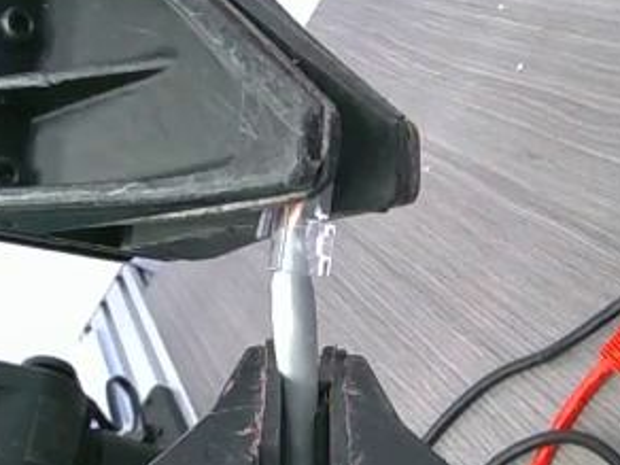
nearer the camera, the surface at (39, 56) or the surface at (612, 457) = the surface at (39, 56)
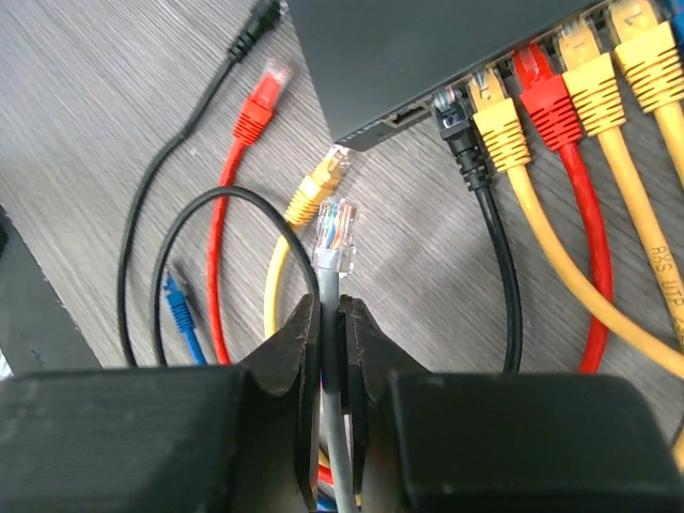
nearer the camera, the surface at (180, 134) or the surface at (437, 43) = the surface at (437, 43)
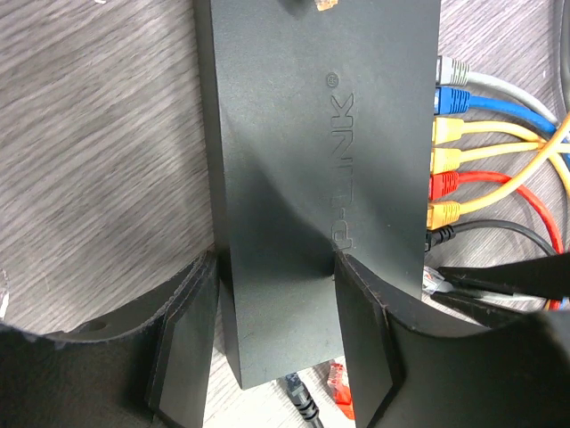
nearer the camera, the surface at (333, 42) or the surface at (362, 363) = the surface at (362, 363)
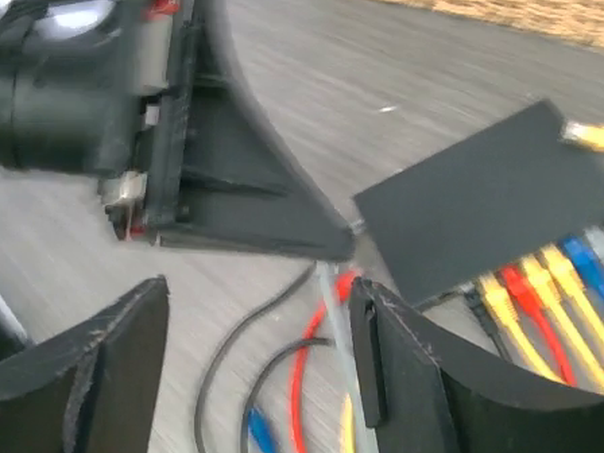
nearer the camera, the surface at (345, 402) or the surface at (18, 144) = the surface at (18, 144)
